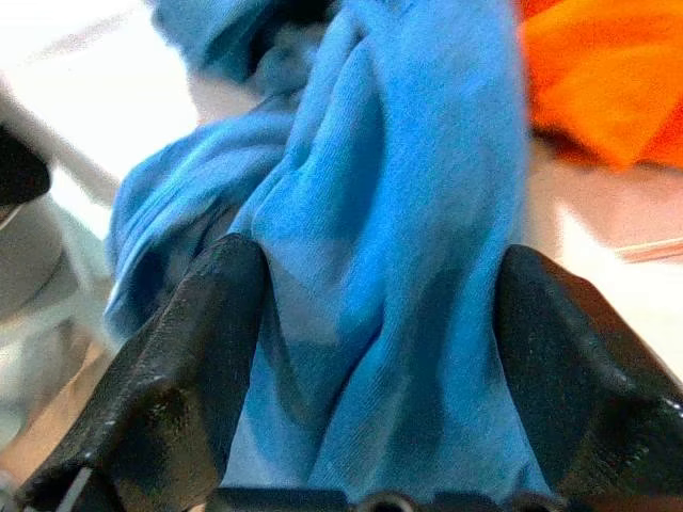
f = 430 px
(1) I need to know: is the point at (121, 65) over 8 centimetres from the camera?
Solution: Yes.
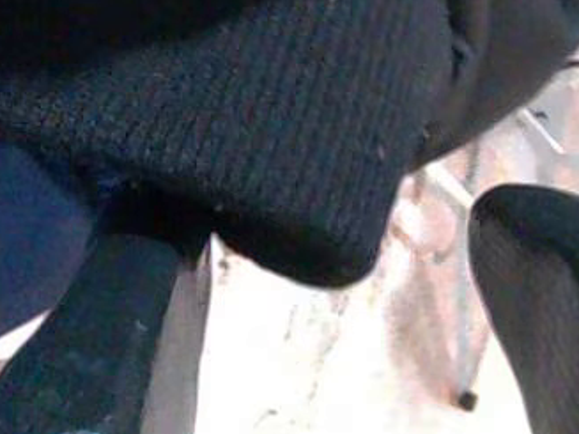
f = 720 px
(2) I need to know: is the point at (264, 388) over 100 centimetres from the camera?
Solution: No.
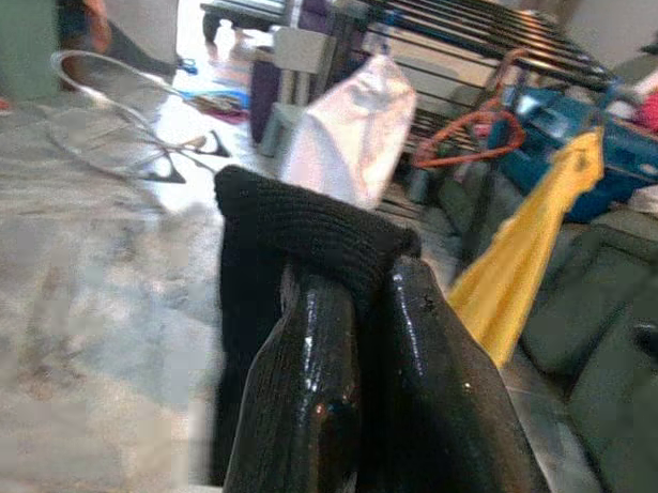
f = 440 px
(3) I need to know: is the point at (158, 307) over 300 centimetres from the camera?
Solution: No.
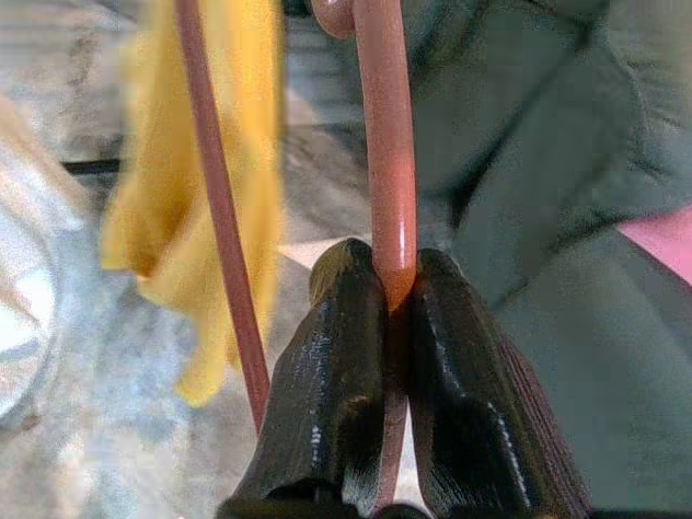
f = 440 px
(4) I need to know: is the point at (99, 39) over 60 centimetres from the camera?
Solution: Yes.
